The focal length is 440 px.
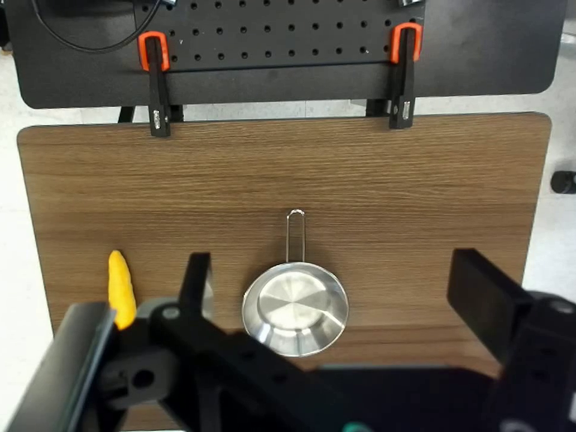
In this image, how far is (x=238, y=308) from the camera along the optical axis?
1.930 ft

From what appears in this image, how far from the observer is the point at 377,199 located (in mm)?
547

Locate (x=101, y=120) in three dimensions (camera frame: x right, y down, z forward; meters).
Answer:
(-0.505, -0.257, 1.159)

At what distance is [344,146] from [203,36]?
0.199 metres

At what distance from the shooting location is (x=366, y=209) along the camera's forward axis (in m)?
0.551

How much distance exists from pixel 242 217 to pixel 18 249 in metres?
1.069

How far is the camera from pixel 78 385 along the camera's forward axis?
0.086 m

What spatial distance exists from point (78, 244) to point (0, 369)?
1232mm

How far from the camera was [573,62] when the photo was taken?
1.180 m

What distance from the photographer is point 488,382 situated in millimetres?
99

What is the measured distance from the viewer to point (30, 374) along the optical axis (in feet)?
4.741

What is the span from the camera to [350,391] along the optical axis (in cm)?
8.7

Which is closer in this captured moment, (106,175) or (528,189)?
(106,175)

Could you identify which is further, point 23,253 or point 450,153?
point 23,253

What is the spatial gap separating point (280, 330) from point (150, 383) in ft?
1.600

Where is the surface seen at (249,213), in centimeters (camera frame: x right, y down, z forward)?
(-4.9, -0.3, 54.4)

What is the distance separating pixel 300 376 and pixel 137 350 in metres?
0.044

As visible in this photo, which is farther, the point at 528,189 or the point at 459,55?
the point at 528,189

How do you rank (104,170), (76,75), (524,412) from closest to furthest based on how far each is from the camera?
(524,412)
(76,75)
(104,170)

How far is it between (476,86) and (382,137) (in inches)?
4.50

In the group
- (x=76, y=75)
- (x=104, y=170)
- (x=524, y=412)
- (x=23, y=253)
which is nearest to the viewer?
(x=524, y=412)

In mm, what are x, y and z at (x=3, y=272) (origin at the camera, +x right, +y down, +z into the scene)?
(-881, 176, 1310)

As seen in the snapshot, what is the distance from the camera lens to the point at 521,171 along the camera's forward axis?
547mm
